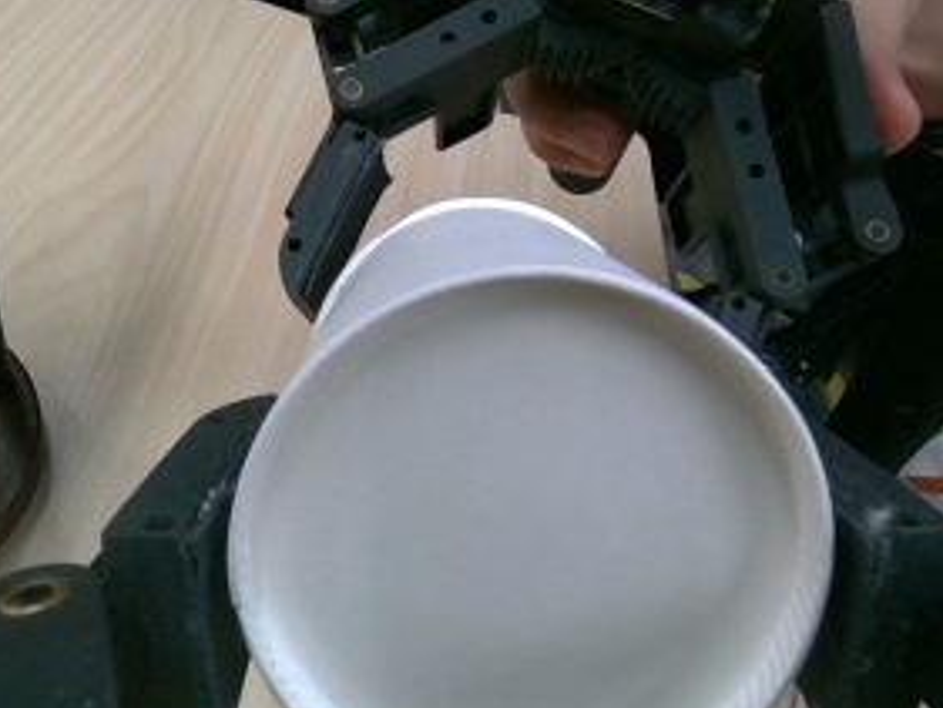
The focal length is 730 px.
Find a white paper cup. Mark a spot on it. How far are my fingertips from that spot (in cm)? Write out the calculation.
Where the fingertips would meet: at (489, 447), depth ~ 11.4 cm
White paper cup: at (531, 531), depth ~ 7.5 cm
Ahead = object depth - fingertip depth = 7.5 - 11.4 = -3.9 cm
Right of the fingertips ~ 0.1 cm
Down from the fingertips ~ 0.6 cm
Distance = sqrt(ahead**2 + right**2 + down**2) = sqrt((-3.9)**2 + 0.1**2 + 0.6**2) = 3.9 cm
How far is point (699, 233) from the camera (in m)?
0.167
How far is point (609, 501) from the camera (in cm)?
7.4
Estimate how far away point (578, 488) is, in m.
0.074
